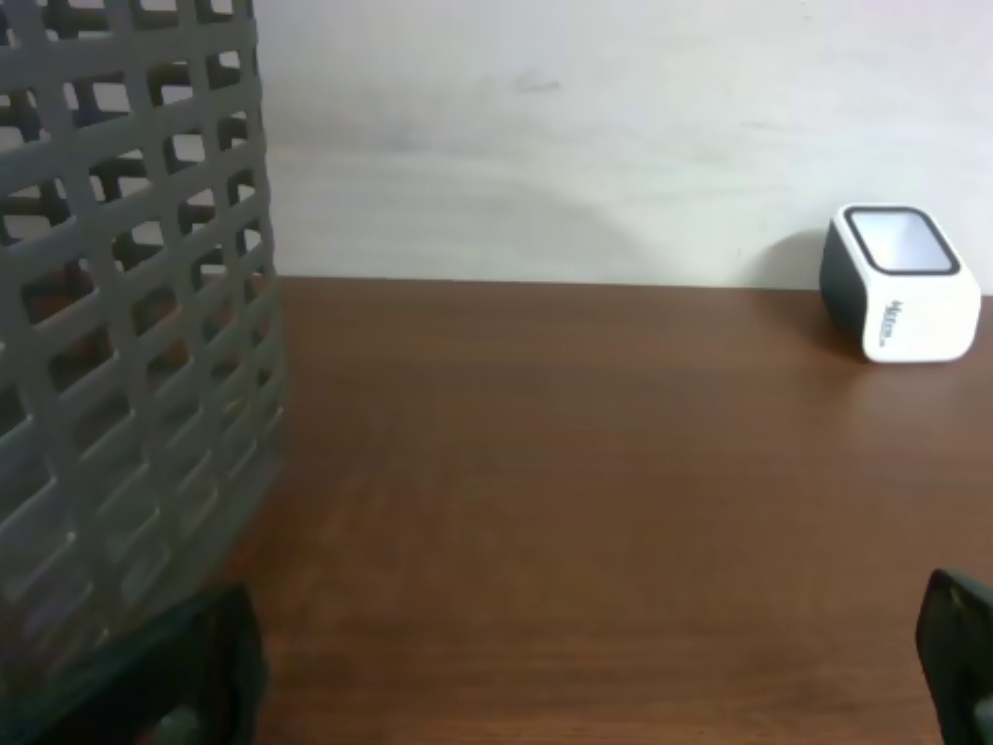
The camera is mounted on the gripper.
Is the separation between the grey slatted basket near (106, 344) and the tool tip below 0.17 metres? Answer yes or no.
No.
